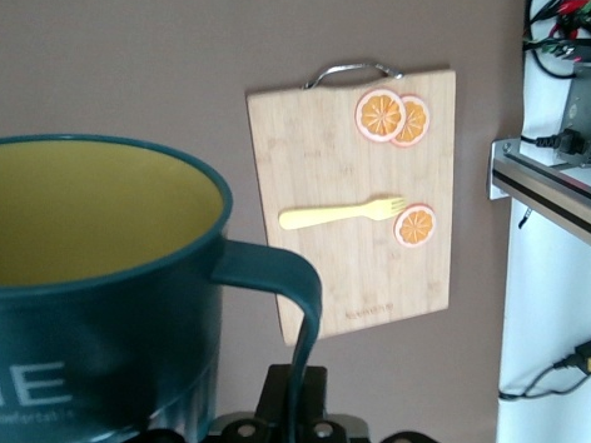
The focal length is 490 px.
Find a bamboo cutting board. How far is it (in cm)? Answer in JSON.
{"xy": [316, 160], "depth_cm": 55.1}
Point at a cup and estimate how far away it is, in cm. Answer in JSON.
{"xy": [79, 255], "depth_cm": 14.6}
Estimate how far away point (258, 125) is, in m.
0.52
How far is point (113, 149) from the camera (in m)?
0.14
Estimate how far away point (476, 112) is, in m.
0.59
